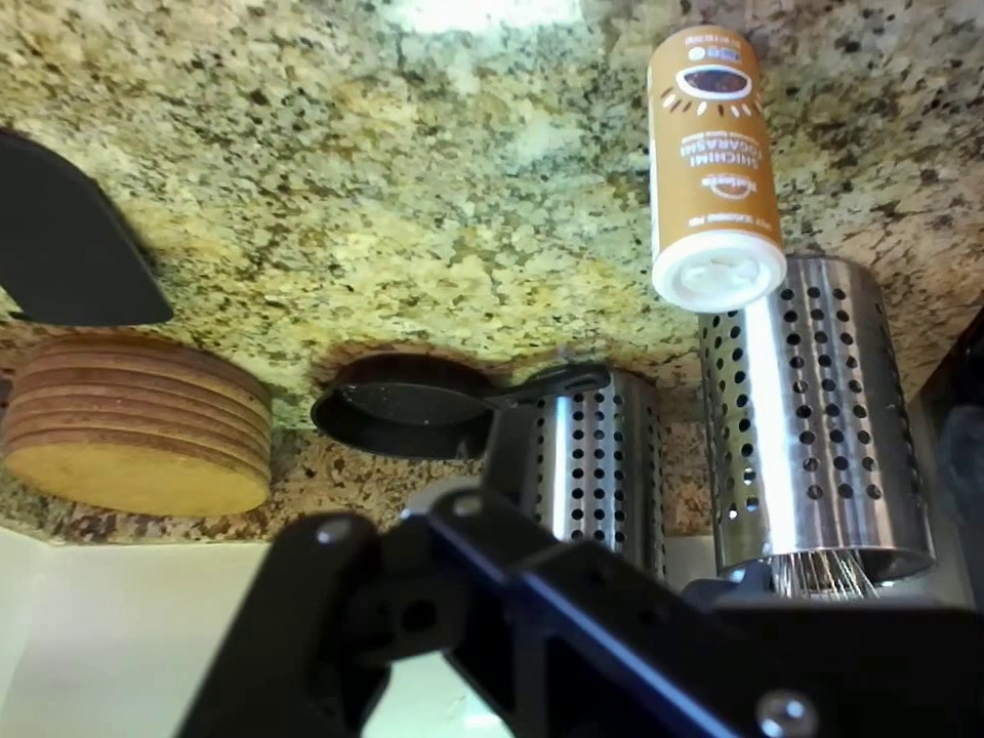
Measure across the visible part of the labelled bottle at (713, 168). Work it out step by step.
Actual span ~ 4.6 cm
Edges: (650, 171), (772, 167)
Apparent span = sqrt((772 - 650)**2 + (171 - 167)**2) = 122 px
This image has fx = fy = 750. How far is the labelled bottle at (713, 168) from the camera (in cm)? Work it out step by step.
Depth = focal length * actual span / apparent span = 750 * 4.6 / 122 = 28.3 cm
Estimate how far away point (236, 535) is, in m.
0.667
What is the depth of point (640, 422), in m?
0.585
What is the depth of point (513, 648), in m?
0.101
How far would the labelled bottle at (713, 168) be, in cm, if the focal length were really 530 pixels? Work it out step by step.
Depth = focal length * actual span / apparent span = 530 * 4.6 / 122 = 20.0 cm
